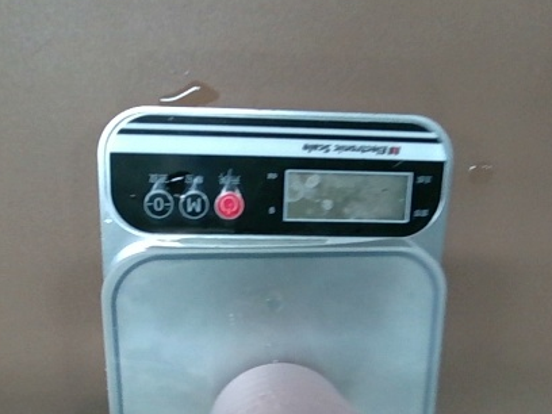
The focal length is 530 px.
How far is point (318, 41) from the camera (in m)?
0.22
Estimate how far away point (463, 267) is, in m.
0.26
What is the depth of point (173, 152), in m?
0.21
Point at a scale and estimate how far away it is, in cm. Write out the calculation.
Pixel: (271, 236)
Endpoints: (104, 331), (441, 331)
Span in the image = 441 − 104 = 337 px
True span ≈ 14.2 cm
Depth = focal length × true span ÷ span in the image = 530 × 14.2 ÷ 337 = 22.3 cm
